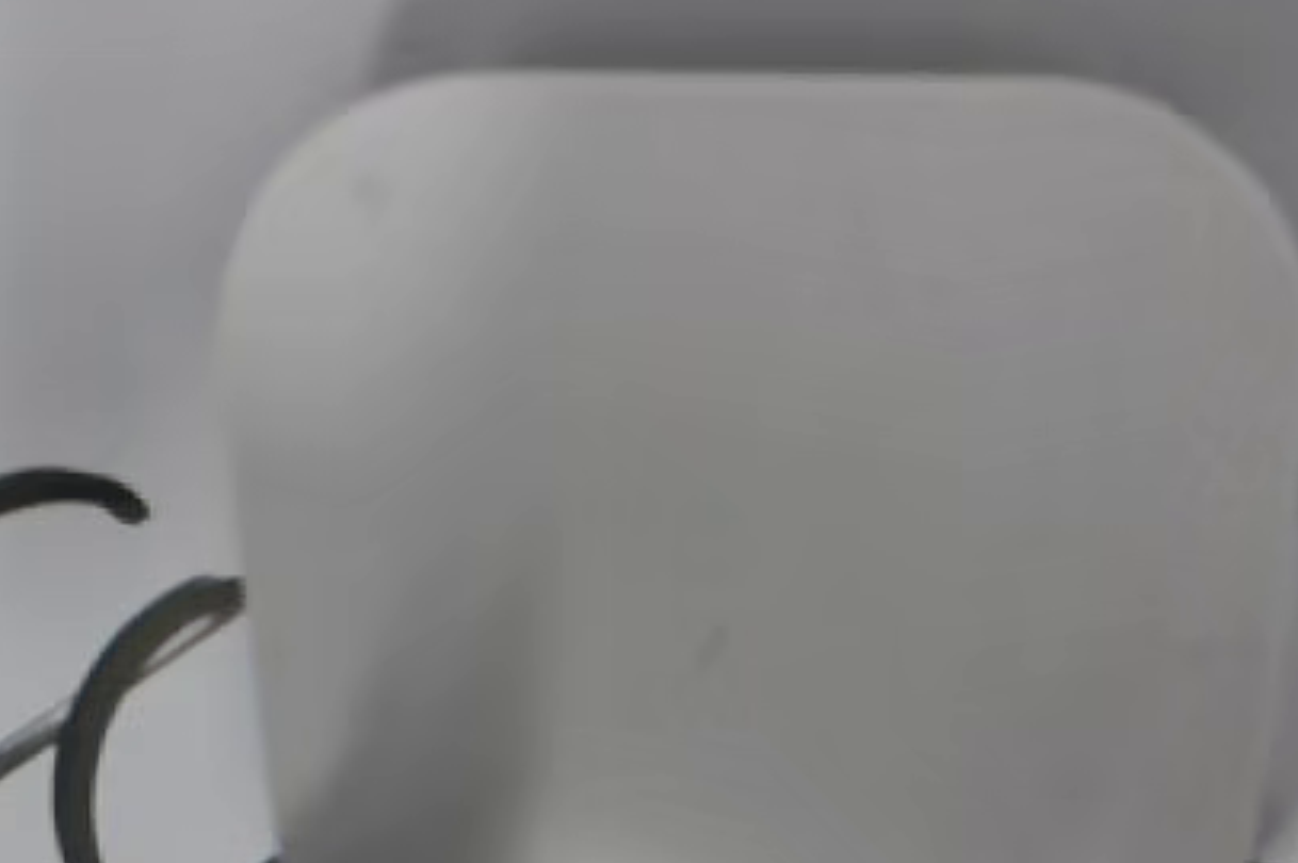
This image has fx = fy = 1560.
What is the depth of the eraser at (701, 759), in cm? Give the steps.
Real size ≈ 6.3 cm
Edges: (270, 759), (1264, 759)
Size in the image = 1264 - 270 = 994 px
Depth = focal length · real size / size in the image = 1560 · 6.3 / 994 = 9.9 cm
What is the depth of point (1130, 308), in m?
0.090
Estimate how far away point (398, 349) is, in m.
0.090
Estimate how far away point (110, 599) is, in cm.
13.7
